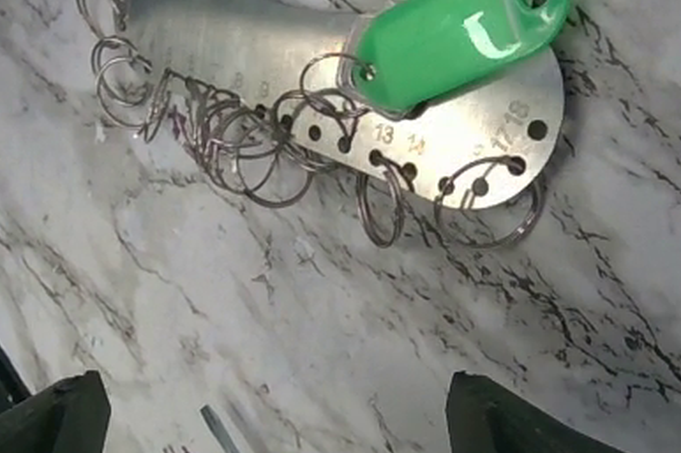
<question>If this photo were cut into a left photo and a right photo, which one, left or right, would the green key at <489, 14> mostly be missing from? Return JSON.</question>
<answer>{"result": "left"}</answer>
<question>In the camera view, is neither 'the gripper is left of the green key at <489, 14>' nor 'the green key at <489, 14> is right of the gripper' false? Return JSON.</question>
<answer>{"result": "yes"}</answer>
